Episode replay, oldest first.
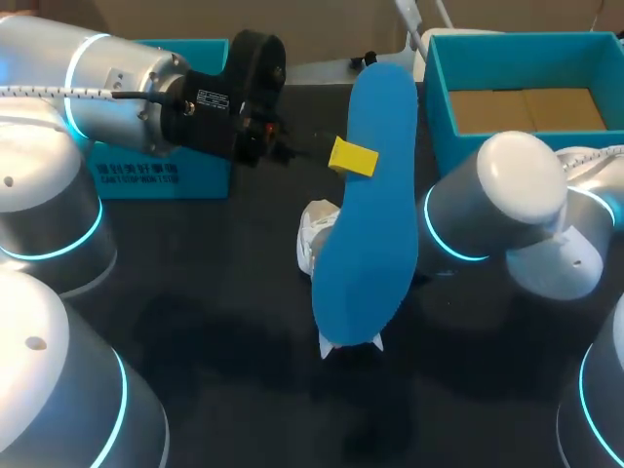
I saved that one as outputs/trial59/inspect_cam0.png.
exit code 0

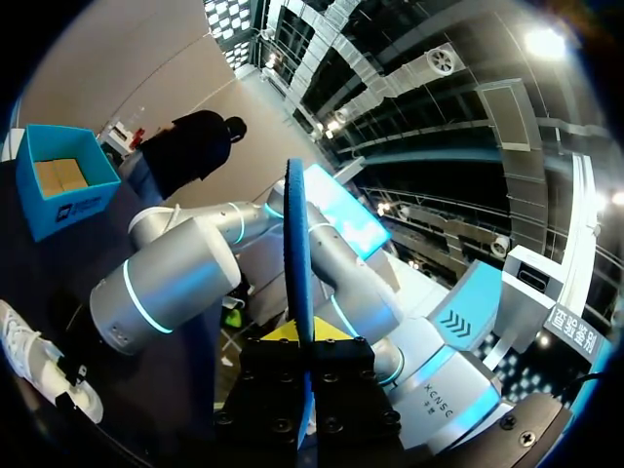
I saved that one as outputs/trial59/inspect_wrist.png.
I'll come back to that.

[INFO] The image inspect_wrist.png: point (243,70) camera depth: 5.35 m
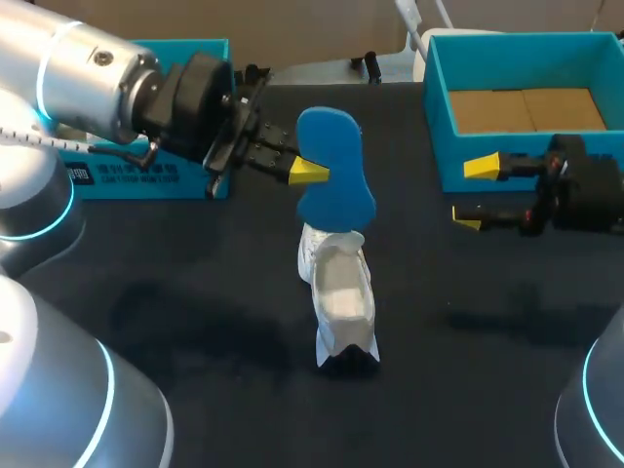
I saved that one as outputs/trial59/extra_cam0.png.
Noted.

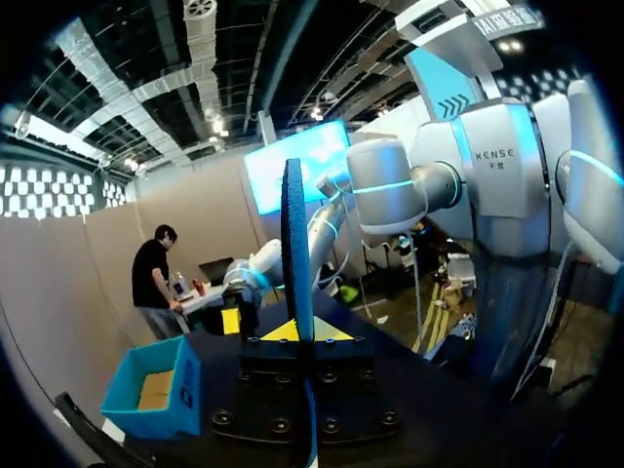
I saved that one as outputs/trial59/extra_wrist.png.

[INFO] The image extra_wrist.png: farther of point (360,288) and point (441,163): point (360,288)
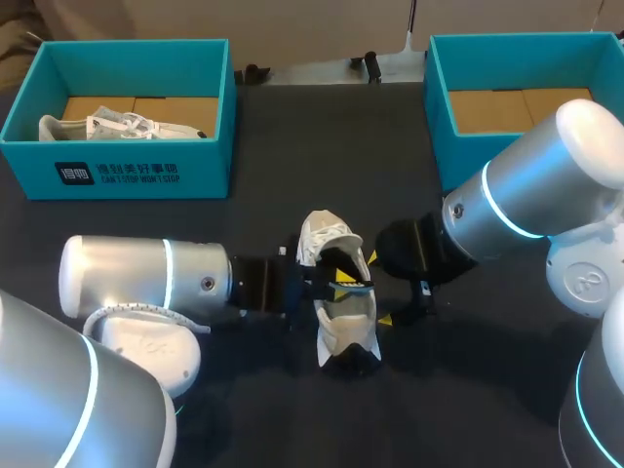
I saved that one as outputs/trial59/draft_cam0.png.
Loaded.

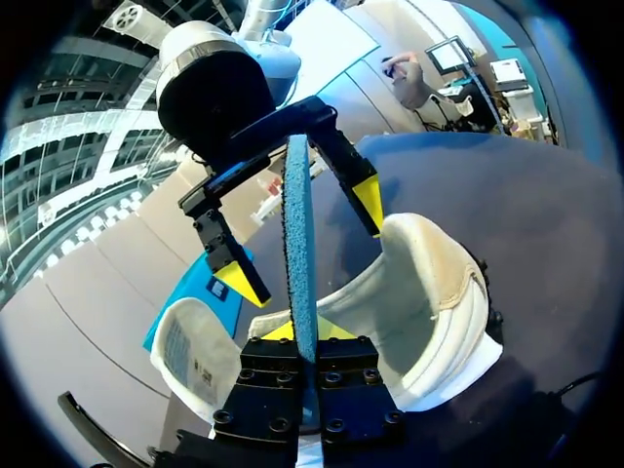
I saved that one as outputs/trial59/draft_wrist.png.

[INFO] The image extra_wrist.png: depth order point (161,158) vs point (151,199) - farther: point (161,158)
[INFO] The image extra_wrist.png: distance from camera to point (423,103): 2.06 m
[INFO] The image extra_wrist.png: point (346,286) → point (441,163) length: 2.02 m
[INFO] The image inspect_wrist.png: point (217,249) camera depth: 0.19 m
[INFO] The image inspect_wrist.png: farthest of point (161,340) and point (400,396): point (161,340)
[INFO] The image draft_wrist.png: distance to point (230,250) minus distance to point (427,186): -0.15 m
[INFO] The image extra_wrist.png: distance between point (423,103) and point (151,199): 3.79 m
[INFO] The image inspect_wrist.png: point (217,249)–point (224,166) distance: 2.25 m
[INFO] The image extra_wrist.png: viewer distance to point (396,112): 2.59 m
